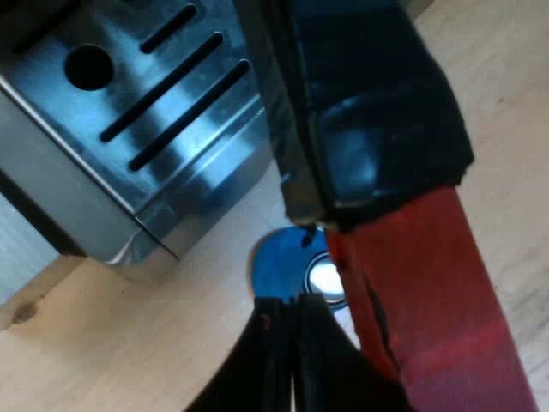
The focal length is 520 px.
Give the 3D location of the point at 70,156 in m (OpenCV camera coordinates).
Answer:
(-0.082, -0.025, 0.205)

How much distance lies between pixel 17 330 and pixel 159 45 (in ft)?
0.486

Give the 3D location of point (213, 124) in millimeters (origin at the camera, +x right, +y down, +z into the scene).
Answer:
(-28, -40, 216)

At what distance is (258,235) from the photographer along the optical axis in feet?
0.889

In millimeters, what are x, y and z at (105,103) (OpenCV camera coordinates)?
(-70, -46, 209)

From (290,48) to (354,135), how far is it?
0.017 meters

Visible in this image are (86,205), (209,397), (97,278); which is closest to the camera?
(209,397)

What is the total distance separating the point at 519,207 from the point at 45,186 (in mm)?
244

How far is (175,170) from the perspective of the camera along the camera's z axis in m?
0.212

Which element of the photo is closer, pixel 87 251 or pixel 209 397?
pixel 209 397

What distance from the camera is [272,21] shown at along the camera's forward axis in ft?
0.274

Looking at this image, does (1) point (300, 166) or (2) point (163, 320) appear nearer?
(1) point (300, 166)

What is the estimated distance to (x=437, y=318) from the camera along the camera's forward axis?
0.079m

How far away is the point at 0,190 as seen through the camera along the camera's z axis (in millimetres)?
206

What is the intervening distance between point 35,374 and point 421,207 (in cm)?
23.0

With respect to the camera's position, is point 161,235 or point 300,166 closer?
point 300,166

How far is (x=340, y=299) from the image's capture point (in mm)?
205

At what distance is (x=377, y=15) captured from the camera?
82mm

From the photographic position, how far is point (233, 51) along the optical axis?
22.0cm

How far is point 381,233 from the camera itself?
0.079 meters

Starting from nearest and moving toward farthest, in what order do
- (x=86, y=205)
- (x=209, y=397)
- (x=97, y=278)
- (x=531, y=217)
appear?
(x=209, y=397) → (x=86, y=205) → (x=97, y=278) → (x=531, y=217)

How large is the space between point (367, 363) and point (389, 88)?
0.044 m

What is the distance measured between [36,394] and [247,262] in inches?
4.61
